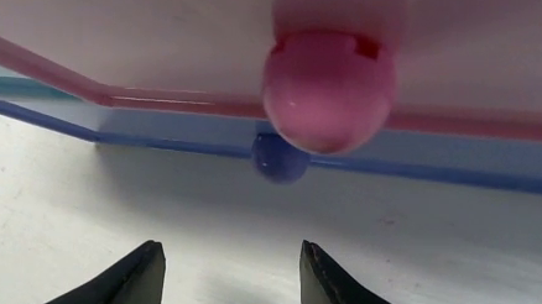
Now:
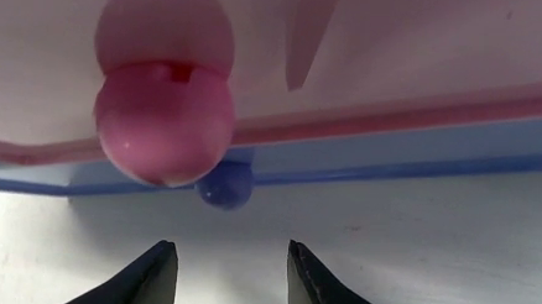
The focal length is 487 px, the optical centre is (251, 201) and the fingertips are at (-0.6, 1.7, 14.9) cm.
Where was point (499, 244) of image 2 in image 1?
[529, 261]
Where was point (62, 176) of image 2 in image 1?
[93, 120]
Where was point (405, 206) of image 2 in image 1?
[441, 210]
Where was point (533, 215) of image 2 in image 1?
out of view
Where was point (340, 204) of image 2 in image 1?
[377, 198]
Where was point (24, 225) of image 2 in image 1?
[43, 163]
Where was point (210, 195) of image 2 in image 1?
[266, 166]
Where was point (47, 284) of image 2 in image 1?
[59, 226]
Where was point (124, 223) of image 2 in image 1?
[150, 178]
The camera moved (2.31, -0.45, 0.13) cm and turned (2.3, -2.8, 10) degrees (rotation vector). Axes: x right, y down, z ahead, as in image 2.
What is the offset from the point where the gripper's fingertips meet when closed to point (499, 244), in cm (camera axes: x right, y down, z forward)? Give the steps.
Match in image 1: (529, 261)
Lens distortion: small
Without the rotation = (529, 261) rotated by (-2.3, 2.8, -10) degrees = (571, 230)
Disparity in x = 571 − 499 = 72 px
Pixels from centre = 571 − 251 = 320 px
Depth = (focal length × move right − pixels from centre × move ahead) ÷ disparity = (487 × 2.31 − 320 × 0.13) ÷ 72 = (1124.97 − 41.6) ÷ 72 = 1083.37 ÷ 72 = 15.0 cm
Right of the camera = (x − centre x) × depth ÷ focal length = (499 − 251) × 15.0 ÷ 487 = 7.6 cm
Down from the camera = (y − centre y) × depth ÷ focal length = (244 − 201) × 15.0 ÷ 487 = 1.3 cm
From the fingertips = (right, down, depth) − fingertips = (7.6, 1.3, 15.0) − (-0.6, 1.7, 14.9) = (8.2, -0.4, 0.1) cm
Would closing now pinch that exact spot? no
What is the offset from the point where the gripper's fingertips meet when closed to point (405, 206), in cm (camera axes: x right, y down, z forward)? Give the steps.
Match in image 1: (441, 210)
Lens distortion: small
Without the rotation = (441, 210) rotated by (-2.3, 2.8, -10) degrees = (469, 194)
Disparity in x = 469 − 405 = 64 px
Pixels from centre = 469 − 251 = 218 px
Depth = (focal length × move right − pixels from centre × move ahead) ÷ disparity = (487 × 2.31 − 218 × 0.13) ÷ 64 = (1124.97 − 28.34) ÷ 64 = 1096.63 ÷ 64 = 17.1 cm
Right of the camera = (x − centre x) × depth ÷ focal length = (405 − 251) × 17.1 ÷ 487 = 5.4 cm
Down from the camera = (y − centre y) × depth ÷ focal length = (206 − 201) × 17.1 ÷ 487 = 0.2 cm
From the fingertips = (right, down, depth) − fingertips = (5.4, 0.2, 17.1) − (-0.6, 1.7, 14.9) = (6.0, -1.5, 2.2) cm
Would closing now pinch that exact spot? no
